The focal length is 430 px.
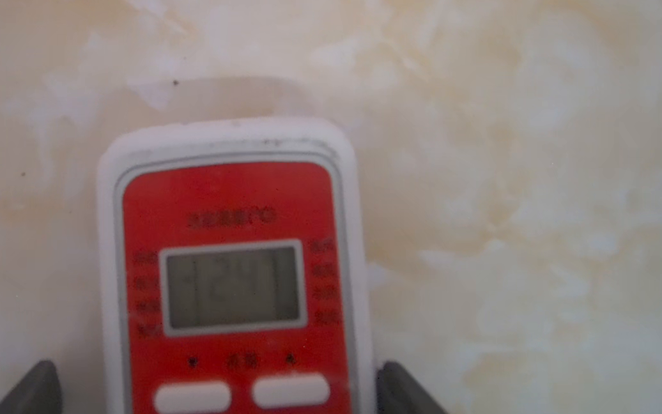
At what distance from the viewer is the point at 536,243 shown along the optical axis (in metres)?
0.120

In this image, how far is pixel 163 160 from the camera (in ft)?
0.253

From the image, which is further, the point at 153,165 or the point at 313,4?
the point at 313,4

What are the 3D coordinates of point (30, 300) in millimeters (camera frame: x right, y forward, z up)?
(-69, 88, -21)

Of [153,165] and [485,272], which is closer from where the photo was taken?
[153,165]

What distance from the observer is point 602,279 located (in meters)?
0.125

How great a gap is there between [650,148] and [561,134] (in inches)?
0.85

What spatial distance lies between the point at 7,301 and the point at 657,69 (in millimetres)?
165

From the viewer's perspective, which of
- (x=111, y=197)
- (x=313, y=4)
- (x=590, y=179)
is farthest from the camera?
(x=590, y=179)

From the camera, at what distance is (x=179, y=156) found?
7.8cm

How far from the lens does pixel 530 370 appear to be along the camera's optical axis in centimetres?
12.2

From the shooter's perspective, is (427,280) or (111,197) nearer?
(111,197)

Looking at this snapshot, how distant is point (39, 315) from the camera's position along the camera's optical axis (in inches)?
3.51

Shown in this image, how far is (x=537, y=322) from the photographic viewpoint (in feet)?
0.398

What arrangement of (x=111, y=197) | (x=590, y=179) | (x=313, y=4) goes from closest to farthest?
(x=111, y=197) < (x=313, y=4) < (x=590, y=179)

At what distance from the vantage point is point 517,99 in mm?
117

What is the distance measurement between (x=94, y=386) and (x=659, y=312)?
133 mm

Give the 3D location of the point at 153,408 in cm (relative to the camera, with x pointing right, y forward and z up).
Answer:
(-3.3, 7.8, -3.5)

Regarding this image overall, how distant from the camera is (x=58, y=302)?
0.296ft

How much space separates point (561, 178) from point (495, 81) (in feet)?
0.087

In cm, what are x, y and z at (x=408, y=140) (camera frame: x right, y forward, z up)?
(1.7, 11.0, 1.6)

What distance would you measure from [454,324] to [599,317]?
0.112 feet
